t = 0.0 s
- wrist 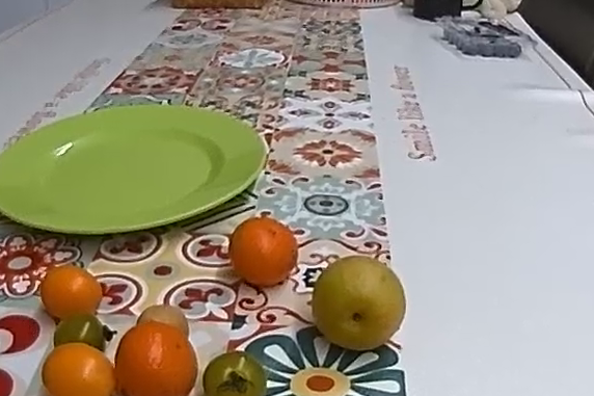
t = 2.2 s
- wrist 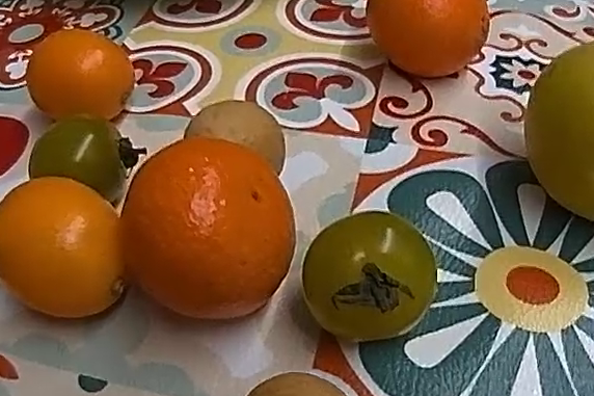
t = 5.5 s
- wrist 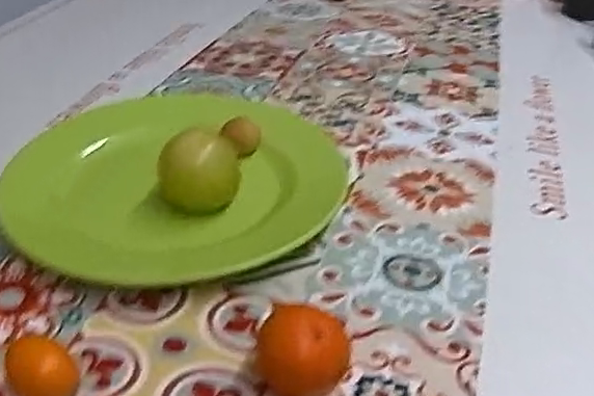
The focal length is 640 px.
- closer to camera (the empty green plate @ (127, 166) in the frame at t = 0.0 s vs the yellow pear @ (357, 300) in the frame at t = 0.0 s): the yellow pear
